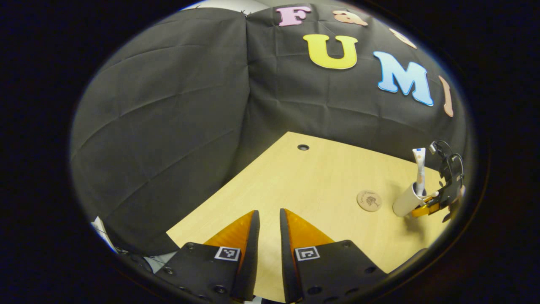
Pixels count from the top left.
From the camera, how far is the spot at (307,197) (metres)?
0.357 m
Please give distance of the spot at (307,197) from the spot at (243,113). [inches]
35.9 in
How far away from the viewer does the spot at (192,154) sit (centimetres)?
71.5 cm
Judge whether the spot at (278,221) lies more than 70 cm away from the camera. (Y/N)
N
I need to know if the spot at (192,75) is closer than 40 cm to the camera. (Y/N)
N
